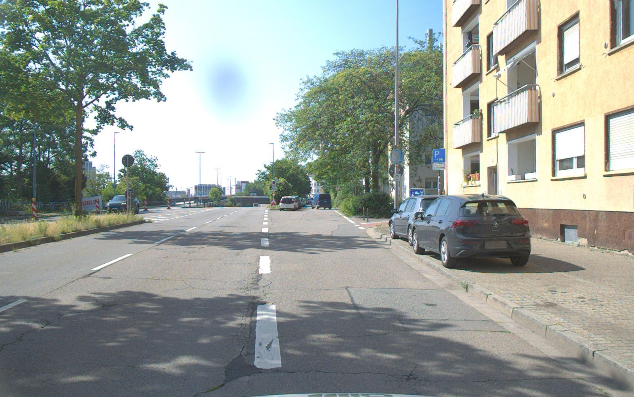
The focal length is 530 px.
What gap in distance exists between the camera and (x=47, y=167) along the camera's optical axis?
5914 centimetres

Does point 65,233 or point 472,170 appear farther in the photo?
point 472,170

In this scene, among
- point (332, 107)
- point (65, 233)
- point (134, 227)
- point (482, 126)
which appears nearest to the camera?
point (65, 233)

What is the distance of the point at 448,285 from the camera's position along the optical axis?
31.7 ft

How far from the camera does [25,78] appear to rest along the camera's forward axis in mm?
19154

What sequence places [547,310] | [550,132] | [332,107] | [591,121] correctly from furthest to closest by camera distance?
[332,107] → [550,132] → [591,121] → [547,310]

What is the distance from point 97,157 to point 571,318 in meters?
65.2

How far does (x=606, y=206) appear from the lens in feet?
43.0

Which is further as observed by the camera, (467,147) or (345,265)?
(467,147)

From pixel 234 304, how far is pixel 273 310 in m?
0.69

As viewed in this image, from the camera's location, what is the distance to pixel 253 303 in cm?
774

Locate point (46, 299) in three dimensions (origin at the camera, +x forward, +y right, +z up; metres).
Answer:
(7.87, -4.07, -1.46)

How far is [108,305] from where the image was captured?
7517 mm

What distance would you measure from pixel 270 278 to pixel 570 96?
10185 mm

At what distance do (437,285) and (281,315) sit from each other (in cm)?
358

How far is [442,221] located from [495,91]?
11.2 m

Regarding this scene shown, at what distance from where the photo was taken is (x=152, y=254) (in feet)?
44.6

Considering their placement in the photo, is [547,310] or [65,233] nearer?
[547,310]

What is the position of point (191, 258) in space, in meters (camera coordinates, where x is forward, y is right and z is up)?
(13.00, -3.19, -1.46)

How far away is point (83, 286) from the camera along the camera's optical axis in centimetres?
893

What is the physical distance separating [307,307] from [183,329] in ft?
5.99

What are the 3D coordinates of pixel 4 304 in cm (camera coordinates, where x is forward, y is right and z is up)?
(747, -446, -146)

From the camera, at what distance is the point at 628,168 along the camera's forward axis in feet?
39.7
